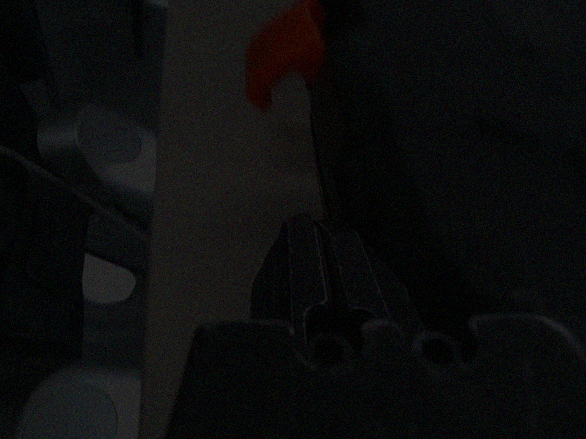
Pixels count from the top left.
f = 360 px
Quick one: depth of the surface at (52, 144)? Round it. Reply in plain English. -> About 32 cm from the camera.
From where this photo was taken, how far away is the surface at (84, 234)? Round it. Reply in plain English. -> It's about 30 cm away.
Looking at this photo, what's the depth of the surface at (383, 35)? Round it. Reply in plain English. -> The surface at (383, 35) sits about 11 cm away.
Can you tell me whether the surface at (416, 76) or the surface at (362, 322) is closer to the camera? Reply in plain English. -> The surface at (362, 322) is in front.
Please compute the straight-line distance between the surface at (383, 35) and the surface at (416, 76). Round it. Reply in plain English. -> About 2 cm, straight-line.
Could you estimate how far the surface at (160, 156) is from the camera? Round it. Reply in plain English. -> Roughly 18 cm from the viewpoint.
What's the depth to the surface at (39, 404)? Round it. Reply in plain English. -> 22 cm from the camera.
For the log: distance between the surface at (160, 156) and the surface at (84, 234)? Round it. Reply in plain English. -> Estimated: 17 cm.
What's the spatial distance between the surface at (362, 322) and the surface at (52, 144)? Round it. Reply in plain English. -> It's about 35 cm.
